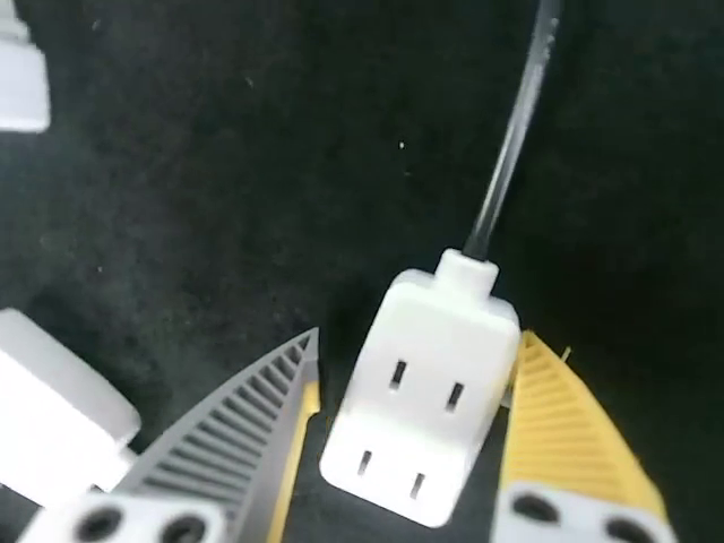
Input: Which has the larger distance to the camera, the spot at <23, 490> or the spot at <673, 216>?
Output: The spot at <23, 490>.
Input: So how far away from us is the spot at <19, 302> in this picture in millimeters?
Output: The spot at <19, 302> sits about 152 millimetres away.
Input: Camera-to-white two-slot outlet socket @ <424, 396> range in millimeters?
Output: 102 millimetres from the camera.
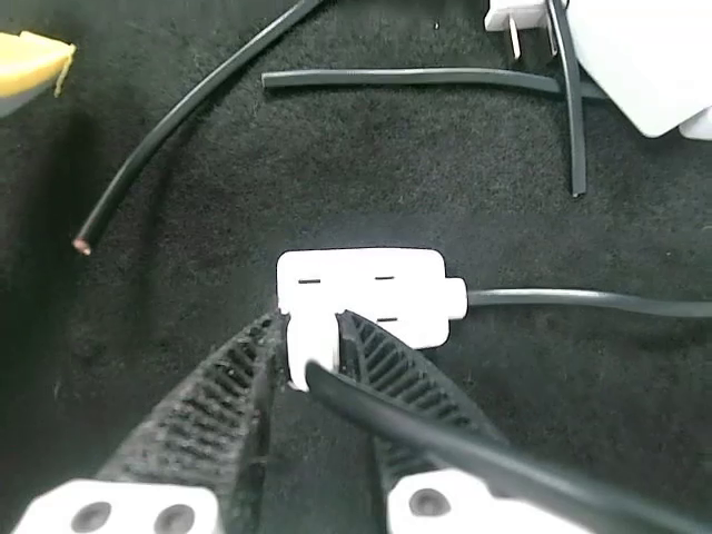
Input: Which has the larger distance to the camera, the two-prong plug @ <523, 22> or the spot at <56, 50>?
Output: The two-prong plug @ <523, 22>.
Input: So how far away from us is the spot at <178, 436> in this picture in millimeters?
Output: The spot at <178, 436> sits about 87 millimetres away.
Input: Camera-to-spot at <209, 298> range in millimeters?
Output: 161 millimetres from the camera.
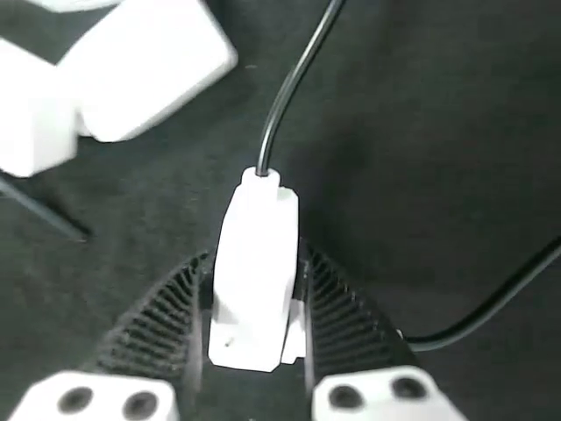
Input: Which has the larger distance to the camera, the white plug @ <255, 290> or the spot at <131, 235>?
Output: The spot at <131, 235>.
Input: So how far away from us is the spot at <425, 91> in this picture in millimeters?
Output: The spot at <425, 91> sits about 140 millimetres away.
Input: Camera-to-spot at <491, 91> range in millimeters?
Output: 139 millimetres from the camera.
